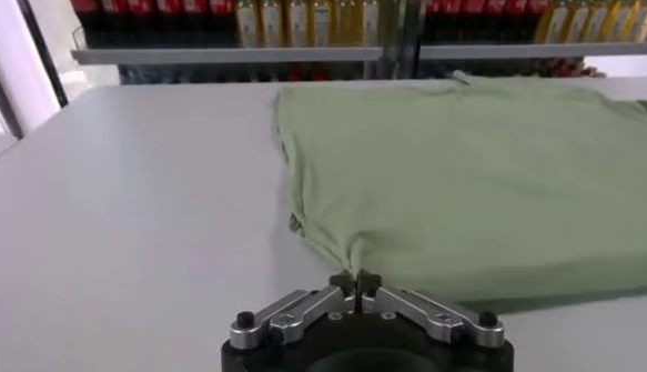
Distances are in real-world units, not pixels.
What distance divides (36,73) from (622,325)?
2.14 meters

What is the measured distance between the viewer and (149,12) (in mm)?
1013

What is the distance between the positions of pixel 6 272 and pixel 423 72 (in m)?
1.35

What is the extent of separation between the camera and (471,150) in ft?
1.37

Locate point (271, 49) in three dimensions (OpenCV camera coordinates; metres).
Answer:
(-0.154, -0.402, 1.089)

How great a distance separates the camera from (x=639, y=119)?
0.51 m

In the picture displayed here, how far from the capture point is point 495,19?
3.763 ft

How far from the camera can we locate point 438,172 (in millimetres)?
374

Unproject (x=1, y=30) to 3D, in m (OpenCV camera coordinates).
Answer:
(-1.338, -0.645, 1.555)

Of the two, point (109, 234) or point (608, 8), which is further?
point (608, 8)

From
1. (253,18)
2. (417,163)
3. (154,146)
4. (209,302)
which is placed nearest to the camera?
(209,302)

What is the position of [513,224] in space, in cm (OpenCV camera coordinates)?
(16.0, 3.3, 30.3)

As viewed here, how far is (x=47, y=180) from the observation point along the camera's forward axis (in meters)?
0.38

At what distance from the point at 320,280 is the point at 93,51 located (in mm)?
1094

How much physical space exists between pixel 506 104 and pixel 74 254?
0.56m

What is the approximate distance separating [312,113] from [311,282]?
0.930 ft

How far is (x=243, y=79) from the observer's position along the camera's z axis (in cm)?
130.7

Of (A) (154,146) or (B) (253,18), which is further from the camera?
(B) (253,18)

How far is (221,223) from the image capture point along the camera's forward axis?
1.058 feet

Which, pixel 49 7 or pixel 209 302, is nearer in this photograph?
pixel 209 302

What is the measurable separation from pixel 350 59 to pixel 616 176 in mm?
866

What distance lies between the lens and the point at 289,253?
0.29m

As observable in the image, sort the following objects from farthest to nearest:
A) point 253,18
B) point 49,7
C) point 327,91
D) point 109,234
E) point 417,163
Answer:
point 49,7 → point 253,18 → point 327,91 → point 417,163 → point 109,234
